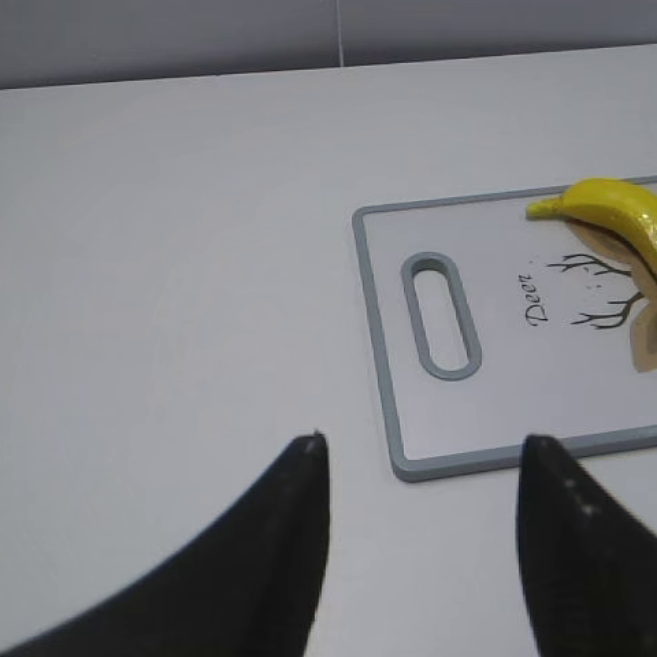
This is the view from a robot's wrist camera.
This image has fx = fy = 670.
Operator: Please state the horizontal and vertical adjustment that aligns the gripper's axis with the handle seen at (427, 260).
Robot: right 0.8 cm; down 6.2 cm
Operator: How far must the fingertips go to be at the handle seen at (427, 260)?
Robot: roughly 36.3 cm
